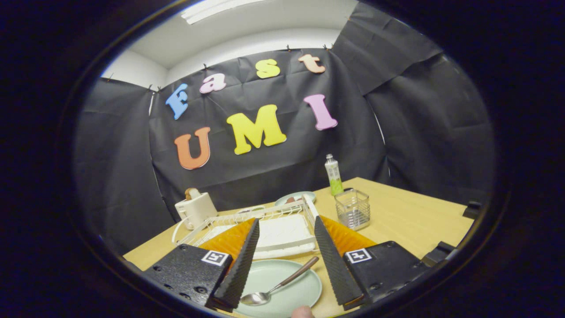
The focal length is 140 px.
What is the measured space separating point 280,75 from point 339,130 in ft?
2.211

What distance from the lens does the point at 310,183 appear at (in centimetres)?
90.0

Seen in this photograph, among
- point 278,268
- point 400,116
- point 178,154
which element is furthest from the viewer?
point 178,154

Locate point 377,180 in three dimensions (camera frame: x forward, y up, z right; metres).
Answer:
(0.921, -0.159, 0.693)

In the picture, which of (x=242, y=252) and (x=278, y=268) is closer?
(x=242, y=252)

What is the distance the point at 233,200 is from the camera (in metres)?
0.846

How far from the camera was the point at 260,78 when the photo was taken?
2.926ft

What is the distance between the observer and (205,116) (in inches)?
33.02

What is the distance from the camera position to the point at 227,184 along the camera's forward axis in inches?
33.41

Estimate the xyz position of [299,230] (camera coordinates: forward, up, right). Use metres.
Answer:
(0.366, -0.227, 0.039)

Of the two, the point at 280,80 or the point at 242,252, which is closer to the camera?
the point at 242,252

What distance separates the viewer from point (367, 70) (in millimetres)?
710

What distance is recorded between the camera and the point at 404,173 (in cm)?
75.5

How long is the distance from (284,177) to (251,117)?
501mm

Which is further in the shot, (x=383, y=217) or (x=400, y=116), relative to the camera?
(x=400, y=116)

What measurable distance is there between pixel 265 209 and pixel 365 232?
1.145ft

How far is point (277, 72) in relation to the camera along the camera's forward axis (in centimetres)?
90.7

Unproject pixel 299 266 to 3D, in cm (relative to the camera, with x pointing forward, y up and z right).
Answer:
(18.7, -21.7, 2.4)

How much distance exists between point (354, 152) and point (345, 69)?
856 mm

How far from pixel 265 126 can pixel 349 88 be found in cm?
75.7

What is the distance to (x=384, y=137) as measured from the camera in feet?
2.965

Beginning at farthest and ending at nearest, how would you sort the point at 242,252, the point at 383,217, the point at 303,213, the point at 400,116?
the point at 400,116
the point at 303,213
the point at 383,217
the point at 242,252

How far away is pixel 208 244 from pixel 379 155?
1.148m
